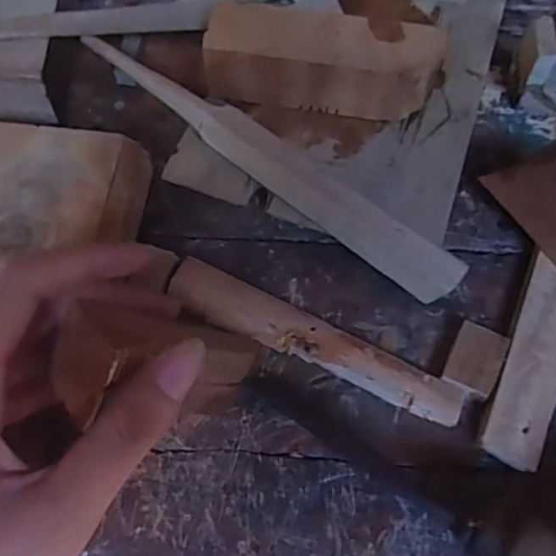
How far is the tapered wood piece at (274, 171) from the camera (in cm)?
30.3
